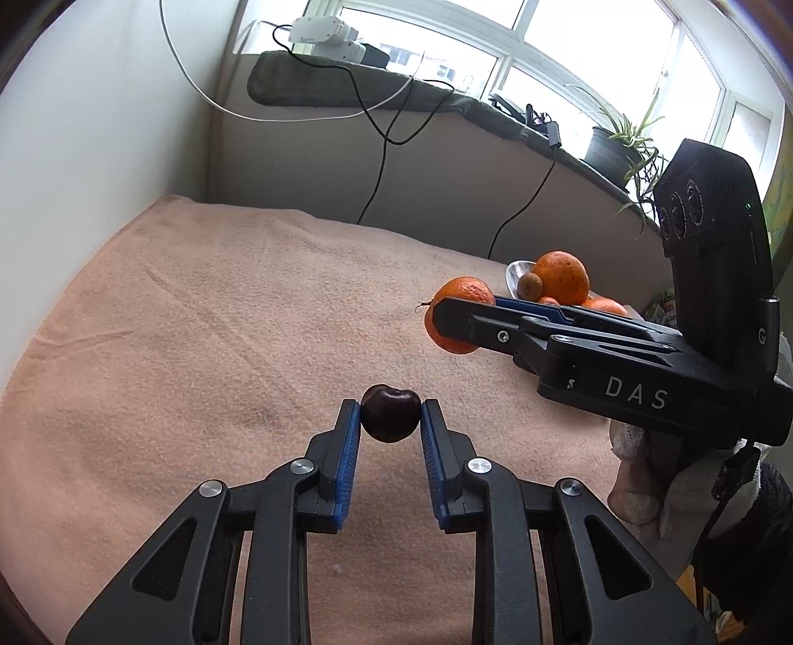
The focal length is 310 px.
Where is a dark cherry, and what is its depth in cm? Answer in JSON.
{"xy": [389, 411], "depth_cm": 11.2}
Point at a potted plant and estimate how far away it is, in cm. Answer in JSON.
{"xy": [623, 155], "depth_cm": 42.5}
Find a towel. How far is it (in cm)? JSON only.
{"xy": [213, 339], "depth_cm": 16.9}
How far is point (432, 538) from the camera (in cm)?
12.4
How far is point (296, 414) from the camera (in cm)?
15.5
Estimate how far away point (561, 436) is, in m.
0.196
